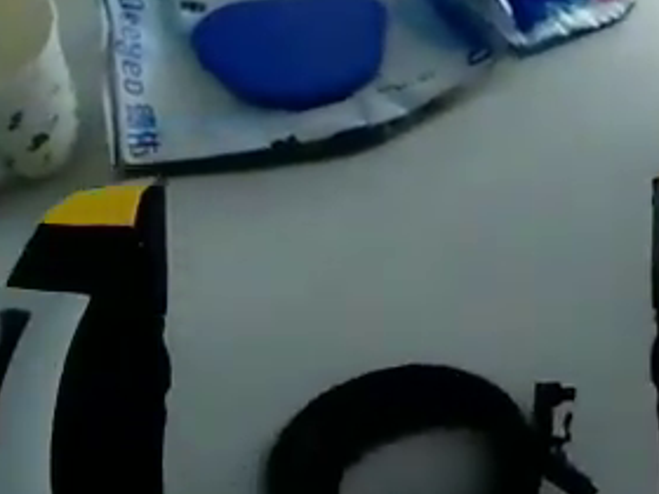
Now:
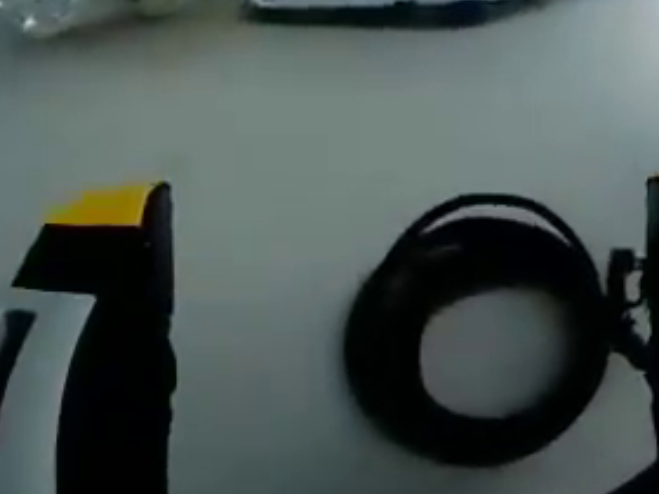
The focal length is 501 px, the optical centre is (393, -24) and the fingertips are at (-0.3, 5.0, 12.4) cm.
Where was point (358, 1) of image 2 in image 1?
[235, 145]
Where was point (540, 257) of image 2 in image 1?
[456, 403]
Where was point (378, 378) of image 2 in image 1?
out of view
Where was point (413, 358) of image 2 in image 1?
out of view
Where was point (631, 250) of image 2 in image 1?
[558, 382]
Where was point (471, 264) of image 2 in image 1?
[387, 415]
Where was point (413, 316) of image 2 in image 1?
[328, 472]
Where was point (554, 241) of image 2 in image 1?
[470, 385]
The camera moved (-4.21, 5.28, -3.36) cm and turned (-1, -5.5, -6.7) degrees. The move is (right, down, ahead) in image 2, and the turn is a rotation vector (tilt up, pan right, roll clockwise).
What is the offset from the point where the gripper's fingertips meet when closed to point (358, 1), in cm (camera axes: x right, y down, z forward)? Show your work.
Match in image 1: (235, 145)
Lens distortion: too large to triangulate
Depth ≈ 25.4 cm
Right of the camera = (x - centre x) · depth / focal length = (358 - 393) · 25.4 / 501 = -1.8 cm
Down from the camera = (y - centre y) · depth / focal length = (1 - (-24)) · 25.4 / 501 = 1.3 cm
Offset = (right, down, depth) - fingertips = (-1.8, 1.3, 25.4) - (-0.3, 5.0, 12.4) = (-1.5, -3.7, 13.0) cm
Would the fingertips close on that exact spot? no
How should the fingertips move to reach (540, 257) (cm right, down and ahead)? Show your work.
Match in image 1: (456, 403)
Lens distortion: too large to triangulate
Depth ≈ 17.8 cm
Right of the camera ≈ 6.1 cm
Down from the camera ≈ 11.7 cm
Offset = (right, down, depth) - fingertips = (6.1, 11.7, 17.8) - (-0.3, 5.0, 12.4) = (6.4, 6.7, 5.4) cm
Would the fingertips close on that exact spot? no
